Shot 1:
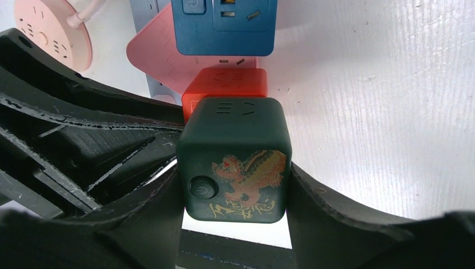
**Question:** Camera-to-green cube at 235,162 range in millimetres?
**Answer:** 115 mm

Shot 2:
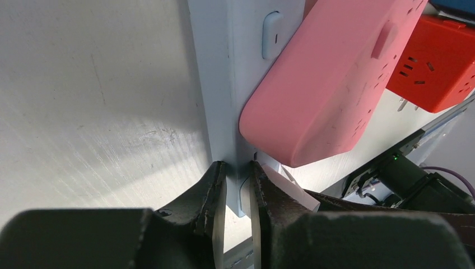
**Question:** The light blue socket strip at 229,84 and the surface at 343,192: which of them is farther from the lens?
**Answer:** The surface at 343,192

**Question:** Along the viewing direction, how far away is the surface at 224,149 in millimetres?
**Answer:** 132 mm

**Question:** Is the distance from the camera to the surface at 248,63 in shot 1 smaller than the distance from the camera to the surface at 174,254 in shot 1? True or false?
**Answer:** False

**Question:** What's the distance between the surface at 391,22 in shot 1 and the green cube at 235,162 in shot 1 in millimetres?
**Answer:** 162 mm

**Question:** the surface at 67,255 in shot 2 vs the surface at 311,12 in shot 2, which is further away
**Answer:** The surface at 311,12 in shot 2

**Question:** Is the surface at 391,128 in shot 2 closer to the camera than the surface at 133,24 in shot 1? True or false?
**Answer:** False

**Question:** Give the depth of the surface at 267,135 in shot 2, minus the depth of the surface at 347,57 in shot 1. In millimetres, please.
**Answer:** -96 mm

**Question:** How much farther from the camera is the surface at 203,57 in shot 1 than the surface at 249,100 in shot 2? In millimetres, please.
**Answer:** 98 mm

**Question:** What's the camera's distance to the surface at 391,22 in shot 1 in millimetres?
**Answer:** 177 mm

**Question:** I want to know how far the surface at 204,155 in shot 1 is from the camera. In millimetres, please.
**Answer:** 114 mm

